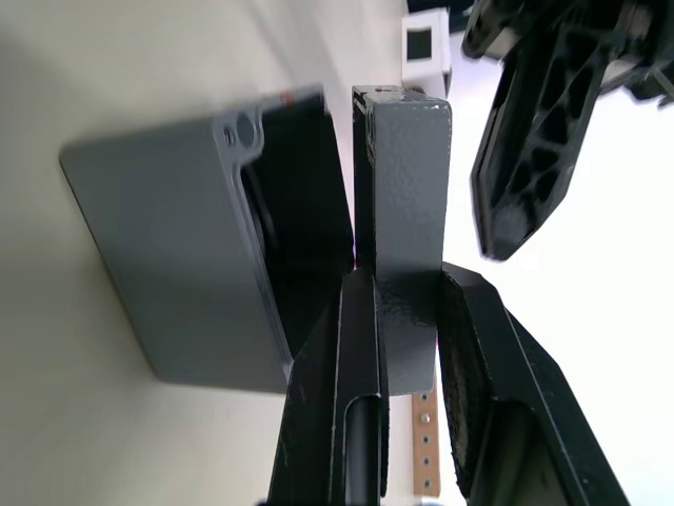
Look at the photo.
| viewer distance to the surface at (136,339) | 106 millimetres |
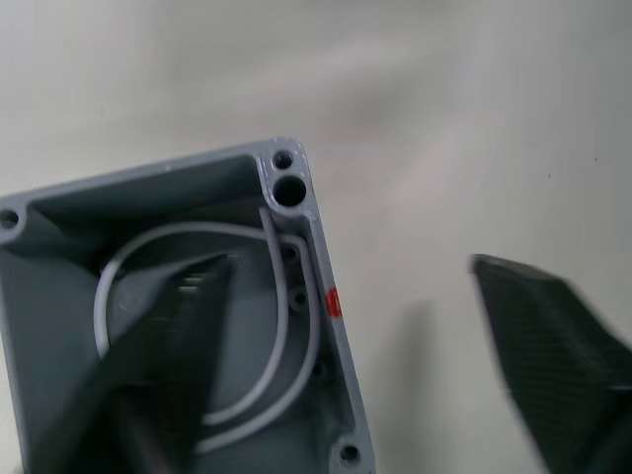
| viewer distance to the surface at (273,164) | 85 millimetres |
